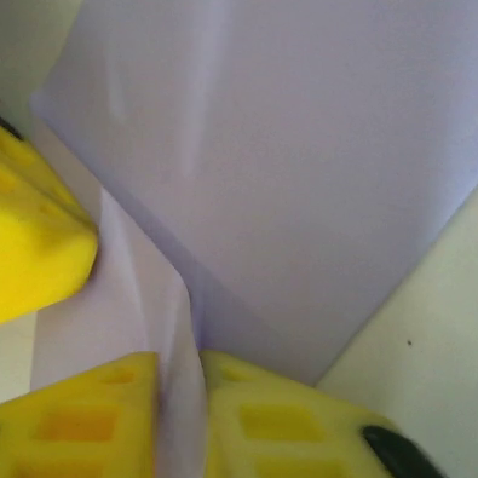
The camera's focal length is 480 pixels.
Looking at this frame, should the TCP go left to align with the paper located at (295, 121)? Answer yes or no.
No.
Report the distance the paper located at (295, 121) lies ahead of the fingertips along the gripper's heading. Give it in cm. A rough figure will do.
2 cm.
